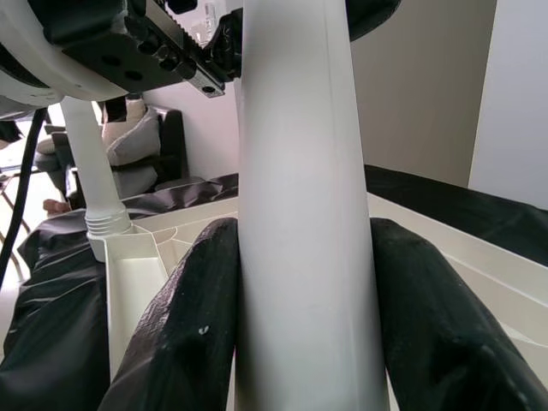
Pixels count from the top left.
Pixel 346,327 is at a depth of 69 mm.
The estimated depth of pixel 108,92 from the camera is 130 mm.
Between pixel 313,217 and pixel 108,92, the distance is 100 mm.
Pixel 334,69 has a depth from the camera of 88 mm.
The range from the camera to pixel 289,47 is 88 mm.
The camera's distance to pixel 313,217 comes out to 76 mm.
The camera's distance to pixel 238,309 comes out to 77 mm.
From the viewpoint of this photo, pixel 293,78 is 86 mm away.
